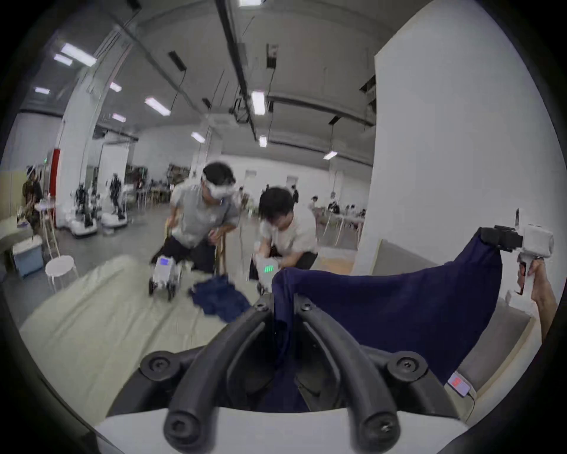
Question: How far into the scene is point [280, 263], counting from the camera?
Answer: 1.16 m

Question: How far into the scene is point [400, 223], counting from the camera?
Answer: 1.04 m

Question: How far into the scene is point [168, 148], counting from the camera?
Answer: 7.17 m

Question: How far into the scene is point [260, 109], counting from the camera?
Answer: 3.93 m

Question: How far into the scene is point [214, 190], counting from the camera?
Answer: 0.95 m

